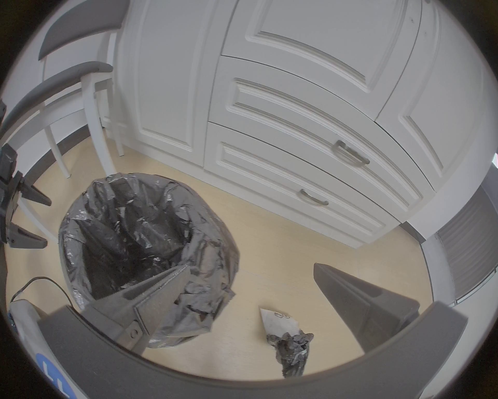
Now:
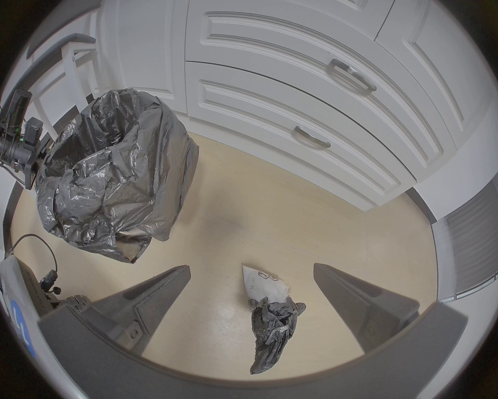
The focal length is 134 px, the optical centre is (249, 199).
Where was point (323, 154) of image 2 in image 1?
[321, 209]
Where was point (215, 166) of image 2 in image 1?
[229, 218]
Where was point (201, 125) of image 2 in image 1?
[214, 178]
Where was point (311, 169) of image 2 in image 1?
[310, 219]
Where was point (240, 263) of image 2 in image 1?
[257, 306]
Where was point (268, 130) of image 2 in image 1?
[276, 189]
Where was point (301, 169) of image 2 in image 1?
[301, 219]
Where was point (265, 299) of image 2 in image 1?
[288, 334]
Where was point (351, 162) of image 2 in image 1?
[344, 214]
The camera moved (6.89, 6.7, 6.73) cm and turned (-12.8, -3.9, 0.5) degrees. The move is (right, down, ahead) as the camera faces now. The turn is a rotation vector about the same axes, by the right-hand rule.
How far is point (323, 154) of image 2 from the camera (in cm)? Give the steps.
Match in image 1: (321, 209)
Lens distortion: too large to triangulate
Depth ≈ 35.4 cm
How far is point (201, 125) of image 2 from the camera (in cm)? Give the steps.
Match in image 1: (214, 178)
Lens distortion: too large to triangulate
Depth ≈ 42.2 cm
